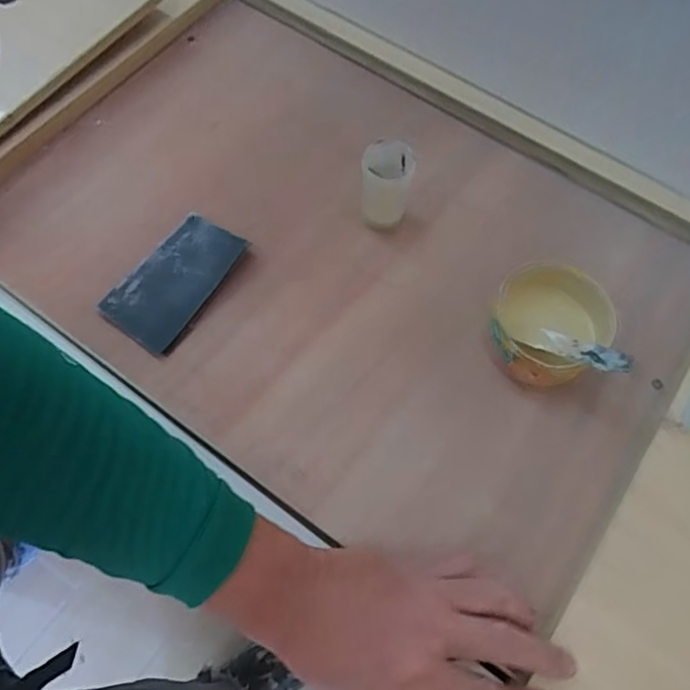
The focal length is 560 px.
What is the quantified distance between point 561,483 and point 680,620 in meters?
0.102

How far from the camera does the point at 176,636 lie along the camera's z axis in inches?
41.02

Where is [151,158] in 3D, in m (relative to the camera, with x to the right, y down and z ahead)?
(-0.170, -0.164, 0.494)

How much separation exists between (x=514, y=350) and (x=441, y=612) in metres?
0.179

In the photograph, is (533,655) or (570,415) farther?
(570,415)

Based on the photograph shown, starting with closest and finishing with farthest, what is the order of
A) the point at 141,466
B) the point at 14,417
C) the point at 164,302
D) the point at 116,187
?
the point at 14,417 < the point at 141,466 < the point at 164,302 < the point at 116,187

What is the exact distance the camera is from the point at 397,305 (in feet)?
1.483

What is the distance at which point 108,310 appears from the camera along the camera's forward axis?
1.412 ft

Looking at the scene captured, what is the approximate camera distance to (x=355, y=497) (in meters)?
0.389

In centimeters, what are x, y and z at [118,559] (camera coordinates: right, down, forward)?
(-11.8, 11.2, 29.2)

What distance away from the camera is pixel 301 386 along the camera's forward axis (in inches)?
16.51

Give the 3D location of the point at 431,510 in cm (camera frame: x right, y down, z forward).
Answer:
(5.9, 11.3, 38.6)

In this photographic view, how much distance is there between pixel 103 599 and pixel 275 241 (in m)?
0.896

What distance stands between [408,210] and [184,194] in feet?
0.630

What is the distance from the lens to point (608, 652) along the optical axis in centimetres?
33.8

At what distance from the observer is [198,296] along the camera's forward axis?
0.434 m

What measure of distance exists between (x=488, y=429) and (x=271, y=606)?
0.635ft

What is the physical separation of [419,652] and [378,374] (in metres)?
0.190

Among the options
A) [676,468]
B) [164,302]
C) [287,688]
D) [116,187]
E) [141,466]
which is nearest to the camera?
[141,466]

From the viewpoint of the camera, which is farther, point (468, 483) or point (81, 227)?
point (81, 227)

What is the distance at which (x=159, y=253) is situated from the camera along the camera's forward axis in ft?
1.483

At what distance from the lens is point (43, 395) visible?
0.267 meters
